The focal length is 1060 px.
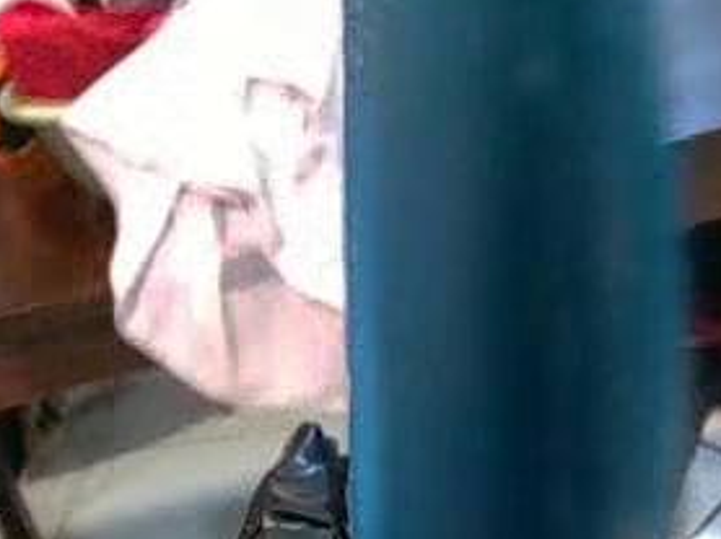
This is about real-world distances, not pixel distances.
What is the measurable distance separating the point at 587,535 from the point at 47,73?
0.759 m

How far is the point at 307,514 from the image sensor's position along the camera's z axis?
89 mm

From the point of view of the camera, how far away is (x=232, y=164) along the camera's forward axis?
2.088 feet

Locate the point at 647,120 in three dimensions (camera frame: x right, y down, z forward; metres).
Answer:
(0.013, -0.007, 0.050)

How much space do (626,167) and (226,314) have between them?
610mm

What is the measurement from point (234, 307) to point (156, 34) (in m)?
0.201

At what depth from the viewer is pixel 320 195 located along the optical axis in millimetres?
637

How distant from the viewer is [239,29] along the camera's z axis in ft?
2.214

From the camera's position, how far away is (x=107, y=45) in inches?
28.90

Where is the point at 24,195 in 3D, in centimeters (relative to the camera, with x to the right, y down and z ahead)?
(-28.3, -6.3, 86.7)

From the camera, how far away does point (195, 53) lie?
2.215 ft

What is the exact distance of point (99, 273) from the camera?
67.4 cm

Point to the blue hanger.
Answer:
(504, 304)

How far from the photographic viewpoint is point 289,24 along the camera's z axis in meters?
0.668
